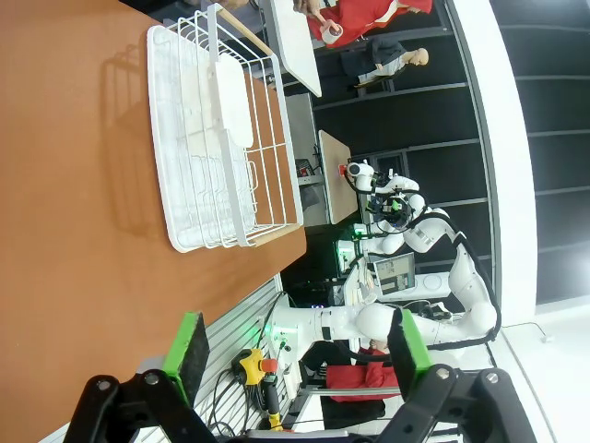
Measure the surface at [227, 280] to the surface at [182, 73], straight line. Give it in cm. 43.4 centimetres
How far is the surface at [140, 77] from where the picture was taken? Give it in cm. 48.2 centimetres
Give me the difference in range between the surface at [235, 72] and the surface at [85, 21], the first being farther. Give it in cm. 15.3 centimetres
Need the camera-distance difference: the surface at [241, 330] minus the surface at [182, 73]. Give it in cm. 28.7 centimetres
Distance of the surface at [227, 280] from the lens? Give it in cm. 68.6 centimetres
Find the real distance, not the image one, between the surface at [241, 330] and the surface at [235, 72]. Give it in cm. 65.6 centimetres
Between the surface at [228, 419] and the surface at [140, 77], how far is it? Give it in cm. 78.0 centimetres
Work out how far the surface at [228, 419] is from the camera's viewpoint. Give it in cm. 73.1 centimetres
